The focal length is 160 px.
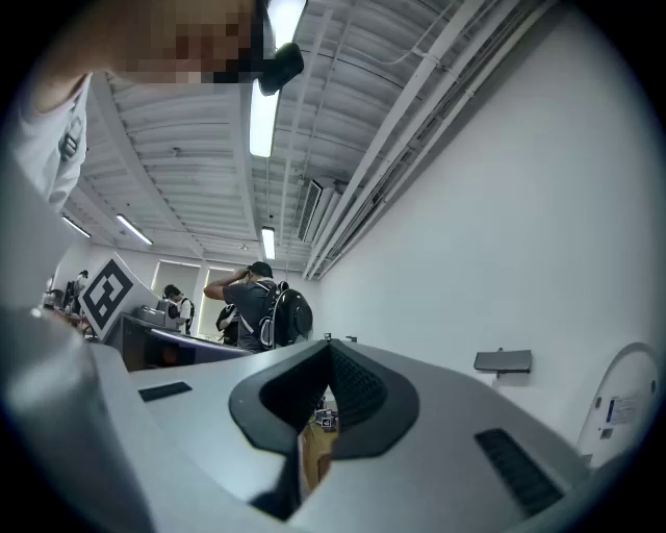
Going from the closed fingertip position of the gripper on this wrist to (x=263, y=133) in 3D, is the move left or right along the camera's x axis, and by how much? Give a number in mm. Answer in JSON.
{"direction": "left", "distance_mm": 524}

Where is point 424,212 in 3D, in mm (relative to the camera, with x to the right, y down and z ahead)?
(739, -408, 1171)

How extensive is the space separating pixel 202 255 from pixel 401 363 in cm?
450.6

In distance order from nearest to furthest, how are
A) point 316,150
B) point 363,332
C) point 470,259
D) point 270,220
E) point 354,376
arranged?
point 354,376, point 470,259, point 316,150, point 363,332, point 270,220

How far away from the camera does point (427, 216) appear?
44.82 inches

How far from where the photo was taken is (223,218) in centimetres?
233.1

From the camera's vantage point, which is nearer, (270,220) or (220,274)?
(270,220)

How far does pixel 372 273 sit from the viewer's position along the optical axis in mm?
1847

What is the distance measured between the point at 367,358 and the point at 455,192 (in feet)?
4.156

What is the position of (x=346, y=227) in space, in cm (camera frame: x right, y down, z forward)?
(16.3, -48.9, 217.6)

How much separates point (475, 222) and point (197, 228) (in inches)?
159.61

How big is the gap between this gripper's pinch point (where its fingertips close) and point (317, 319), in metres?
3.988

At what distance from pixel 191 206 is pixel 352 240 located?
271.6 cm

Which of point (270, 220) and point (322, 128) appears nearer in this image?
point (322, 128)

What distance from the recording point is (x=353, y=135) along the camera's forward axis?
4.180 feet

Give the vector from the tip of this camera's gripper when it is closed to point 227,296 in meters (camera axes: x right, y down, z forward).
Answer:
(-0.645, 0.154, 0.740)

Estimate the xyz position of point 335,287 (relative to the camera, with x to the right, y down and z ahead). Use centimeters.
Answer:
(2.5, 50.3, 308.6)

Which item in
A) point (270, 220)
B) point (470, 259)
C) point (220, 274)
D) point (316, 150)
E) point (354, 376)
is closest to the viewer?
point (354, 376)

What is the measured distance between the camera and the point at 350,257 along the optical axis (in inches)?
102.47

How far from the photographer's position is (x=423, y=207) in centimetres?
118.6

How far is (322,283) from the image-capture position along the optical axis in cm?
423.8

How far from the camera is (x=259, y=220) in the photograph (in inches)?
99.53

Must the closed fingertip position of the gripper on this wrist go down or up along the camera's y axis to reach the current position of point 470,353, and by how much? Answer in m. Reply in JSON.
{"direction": "down", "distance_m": 0.440}

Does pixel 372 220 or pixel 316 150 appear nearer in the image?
pixel 316 150

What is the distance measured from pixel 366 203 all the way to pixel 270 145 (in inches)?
47.83

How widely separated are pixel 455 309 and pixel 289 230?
8.703 feet

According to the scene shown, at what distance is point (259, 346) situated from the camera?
82.9cm
